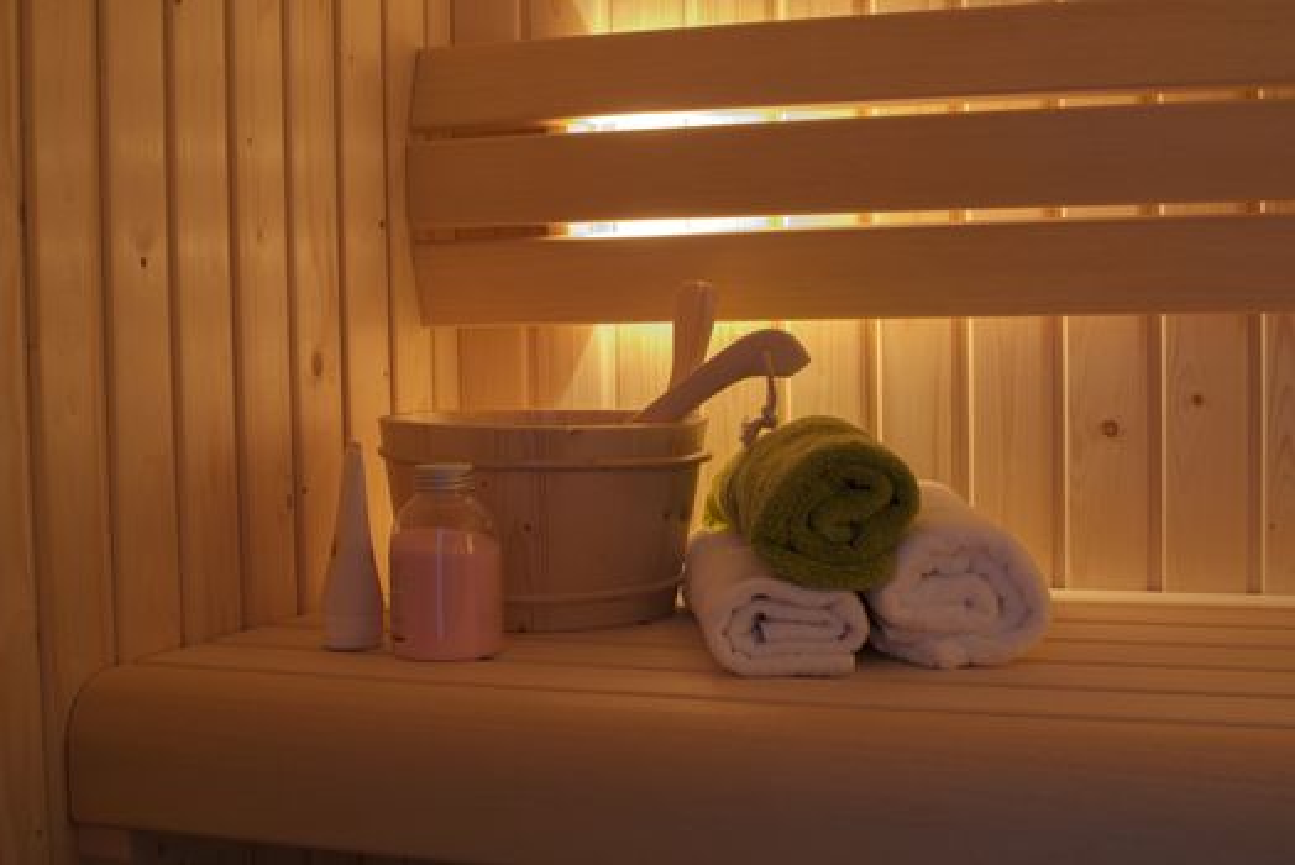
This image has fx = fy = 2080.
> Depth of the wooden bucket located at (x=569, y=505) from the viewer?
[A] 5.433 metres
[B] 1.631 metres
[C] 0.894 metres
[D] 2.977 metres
B
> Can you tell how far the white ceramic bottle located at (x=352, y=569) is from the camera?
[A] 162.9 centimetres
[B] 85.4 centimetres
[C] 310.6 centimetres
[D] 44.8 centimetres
A
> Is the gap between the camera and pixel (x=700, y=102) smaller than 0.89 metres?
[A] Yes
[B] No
B
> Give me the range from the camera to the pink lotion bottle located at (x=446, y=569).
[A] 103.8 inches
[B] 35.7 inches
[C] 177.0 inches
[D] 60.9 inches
D
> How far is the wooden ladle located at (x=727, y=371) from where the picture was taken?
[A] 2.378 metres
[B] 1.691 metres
B
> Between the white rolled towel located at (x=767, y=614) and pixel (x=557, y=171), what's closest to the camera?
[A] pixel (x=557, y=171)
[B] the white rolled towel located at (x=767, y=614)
B
